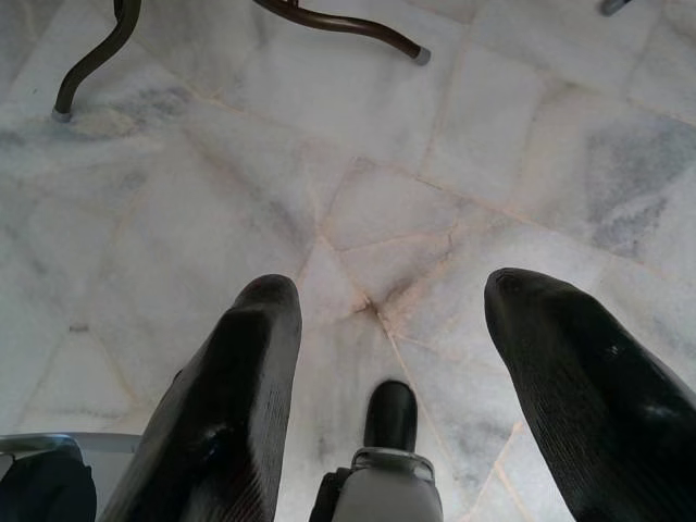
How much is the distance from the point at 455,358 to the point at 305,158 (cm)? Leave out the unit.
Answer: 39.7
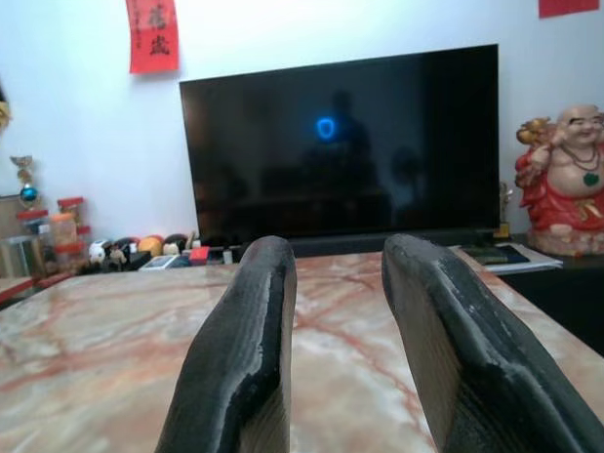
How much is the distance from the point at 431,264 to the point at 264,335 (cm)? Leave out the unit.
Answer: 3.6
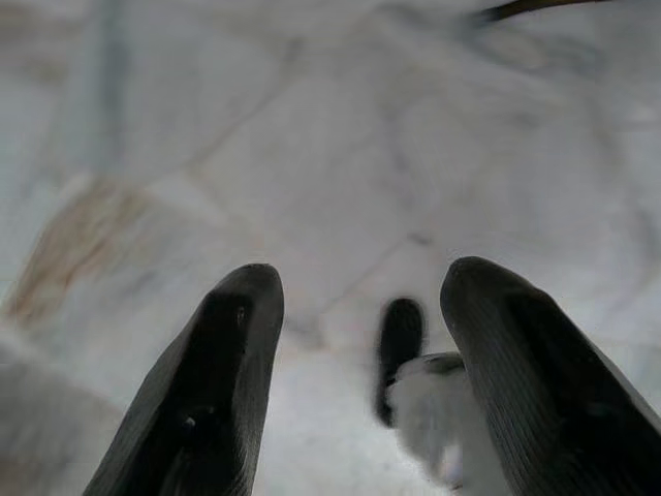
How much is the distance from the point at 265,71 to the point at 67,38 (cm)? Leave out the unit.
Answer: 39.2
